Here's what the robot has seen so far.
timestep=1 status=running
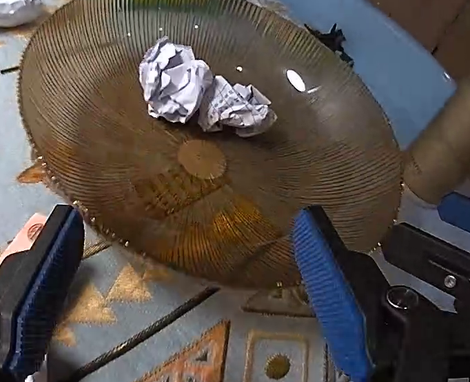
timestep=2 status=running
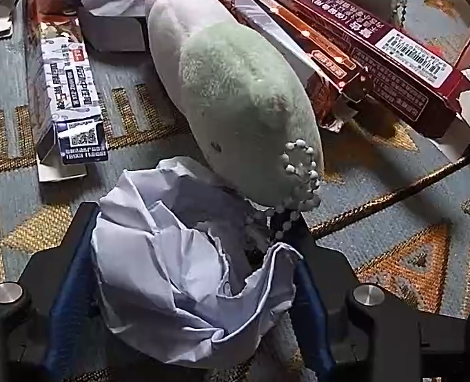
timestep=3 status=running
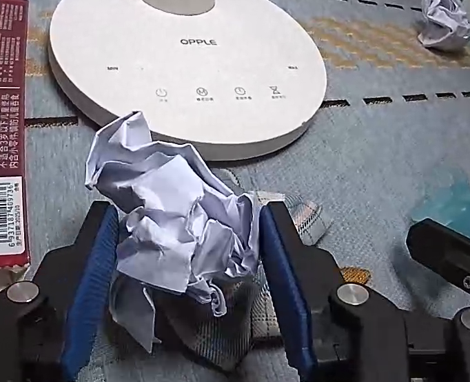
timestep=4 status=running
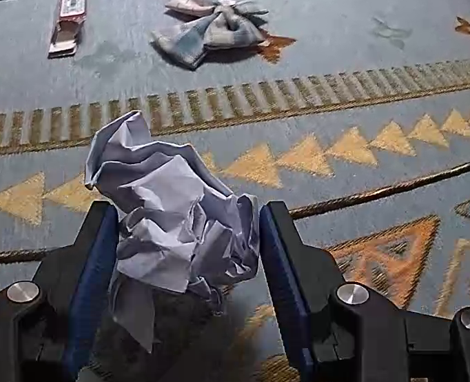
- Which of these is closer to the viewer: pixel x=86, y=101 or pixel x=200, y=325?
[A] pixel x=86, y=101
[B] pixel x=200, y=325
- B
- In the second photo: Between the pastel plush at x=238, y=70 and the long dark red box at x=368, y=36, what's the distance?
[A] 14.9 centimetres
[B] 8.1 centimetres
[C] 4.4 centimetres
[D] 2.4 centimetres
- B
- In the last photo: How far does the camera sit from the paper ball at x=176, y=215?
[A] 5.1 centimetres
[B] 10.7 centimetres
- B
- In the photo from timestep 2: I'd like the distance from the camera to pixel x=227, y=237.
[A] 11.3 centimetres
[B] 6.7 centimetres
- A
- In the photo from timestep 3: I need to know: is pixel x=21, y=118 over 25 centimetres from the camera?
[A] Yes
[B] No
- B
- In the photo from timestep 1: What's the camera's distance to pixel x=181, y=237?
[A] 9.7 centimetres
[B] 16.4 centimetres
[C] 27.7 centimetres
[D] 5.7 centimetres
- C
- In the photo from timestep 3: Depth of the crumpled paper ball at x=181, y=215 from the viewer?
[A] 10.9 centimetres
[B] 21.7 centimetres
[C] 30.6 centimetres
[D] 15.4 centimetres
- A
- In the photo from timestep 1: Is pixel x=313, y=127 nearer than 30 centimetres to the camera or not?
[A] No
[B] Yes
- A
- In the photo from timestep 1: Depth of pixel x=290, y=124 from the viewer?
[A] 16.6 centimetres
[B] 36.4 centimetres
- B
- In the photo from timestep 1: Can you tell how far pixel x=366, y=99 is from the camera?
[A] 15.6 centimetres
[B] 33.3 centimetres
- B
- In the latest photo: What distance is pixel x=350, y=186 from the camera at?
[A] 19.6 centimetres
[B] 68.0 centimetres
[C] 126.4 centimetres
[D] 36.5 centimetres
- A
